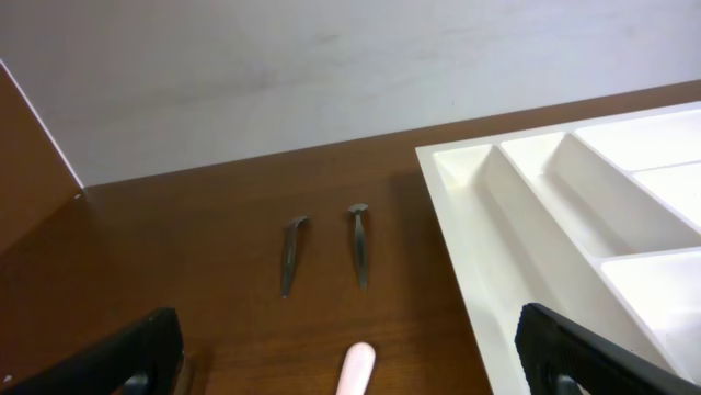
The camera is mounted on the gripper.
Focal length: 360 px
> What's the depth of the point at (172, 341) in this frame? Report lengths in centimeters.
9.2 cm
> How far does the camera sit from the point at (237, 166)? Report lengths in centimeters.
61.3 cm
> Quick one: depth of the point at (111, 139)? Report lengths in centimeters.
62.0 cm
